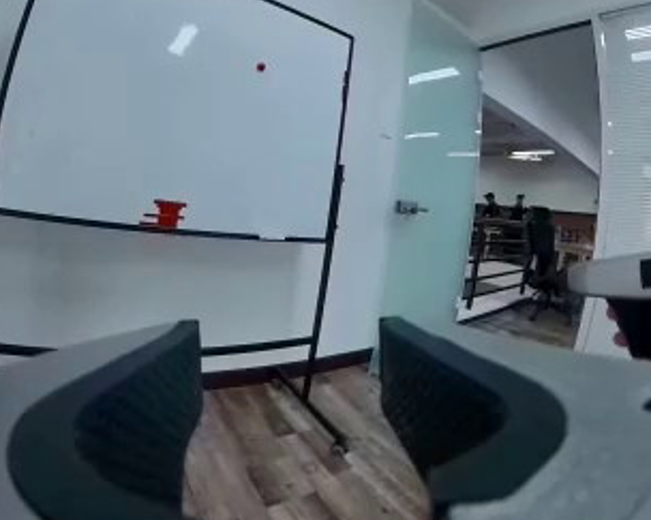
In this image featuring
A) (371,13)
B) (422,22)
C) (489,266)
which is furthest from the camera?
(489,266)

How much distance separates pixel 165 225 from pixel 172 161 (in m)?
0.209

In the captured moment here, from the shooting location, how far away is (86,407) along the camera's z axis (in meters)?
0.052

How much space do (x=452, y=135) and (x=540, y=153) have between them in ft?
10.526

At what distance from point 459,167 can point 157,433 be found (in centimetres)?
242.8

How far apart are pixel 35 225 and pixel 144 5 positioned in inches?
35.92

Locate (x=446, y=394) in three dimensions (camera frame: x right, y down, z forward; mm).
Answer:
(28, 32, 76)

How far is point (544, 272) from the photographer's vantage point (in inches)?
125.57

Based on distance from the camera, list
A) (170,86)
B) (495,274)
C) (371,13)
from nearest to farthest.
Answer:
1. (170,86)
2. (371,13)
3. (495,274)

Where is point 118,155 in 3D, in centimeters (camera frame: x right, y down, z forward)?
(-62.2, -28.7, 82.2)

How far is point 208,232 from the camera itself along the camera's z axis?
1.054m

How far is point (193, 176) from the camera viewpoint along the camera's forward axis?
97.3cm

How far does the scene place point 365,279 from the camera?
194.3 cm

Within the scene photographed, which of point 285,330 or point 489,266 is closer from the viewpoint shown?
point 285,330

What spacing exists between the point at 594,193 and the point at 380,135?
150.56 inches

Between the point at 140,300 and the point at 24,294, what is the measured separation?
47.0 centimetres

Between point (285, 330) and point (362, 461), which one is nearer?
point (362, 461)

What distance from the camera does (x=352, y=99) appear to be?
1607 mm

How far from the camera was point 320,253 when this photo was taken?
1723mm

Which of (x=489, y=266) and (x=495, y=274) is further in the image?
(x=489, y=266)

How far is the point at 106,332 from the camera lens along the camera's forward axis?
122.3cm

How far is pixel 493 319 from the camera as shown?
321.9 cm

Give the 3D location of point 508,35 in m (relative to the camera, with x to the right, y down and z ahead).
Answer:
(1.523, -1.677, 1.994)
